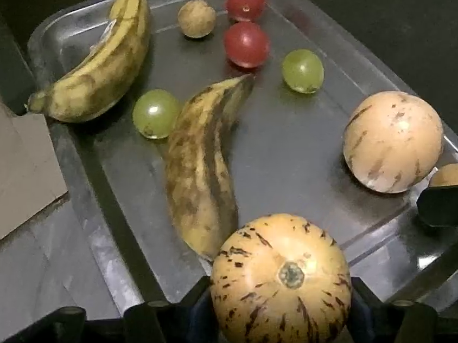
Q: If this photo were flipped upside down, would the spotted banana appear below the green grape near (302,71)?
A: no
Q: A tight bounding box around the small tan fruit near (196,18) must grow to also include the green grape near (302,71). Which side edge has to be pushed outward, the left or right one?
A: right
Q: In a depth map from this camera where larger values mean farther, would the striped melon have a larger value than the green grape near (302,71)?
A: no
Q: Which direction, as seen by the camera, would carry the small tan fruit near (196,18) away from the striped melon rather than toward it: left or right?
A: left
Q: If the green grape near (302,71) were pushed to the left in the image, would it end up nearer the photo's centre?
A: yes
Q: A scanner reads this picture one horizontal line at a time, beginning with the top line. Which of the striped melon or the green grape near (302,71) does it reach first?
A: the green grape
